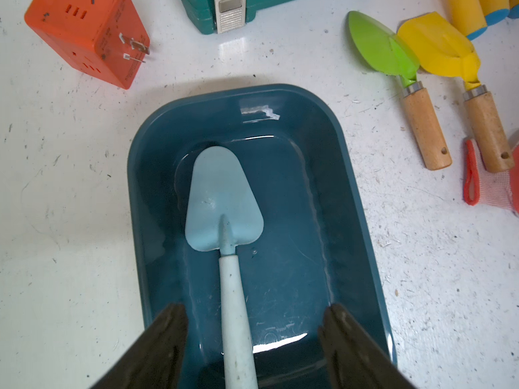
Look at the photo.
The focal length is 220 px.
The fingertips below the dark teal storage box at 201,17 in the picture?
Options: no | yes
yes
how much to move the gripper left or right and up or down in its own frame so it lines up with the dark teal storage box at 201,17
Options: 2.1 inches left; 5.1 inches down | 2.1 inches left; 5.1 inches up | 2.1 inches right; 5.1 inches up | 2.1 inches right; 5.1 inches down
2.1 inches left; 5.1 inches up
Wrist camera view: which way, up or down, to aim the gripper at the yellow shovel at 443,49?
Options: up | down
up
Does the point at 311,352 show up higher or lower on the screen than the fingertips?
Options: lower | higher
lower
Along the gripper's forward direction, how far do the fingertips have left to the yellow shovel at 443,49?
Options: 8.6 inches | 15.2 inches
8.6 inches
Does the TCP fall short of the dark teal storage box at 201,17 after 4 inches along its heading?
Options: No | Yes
Yes
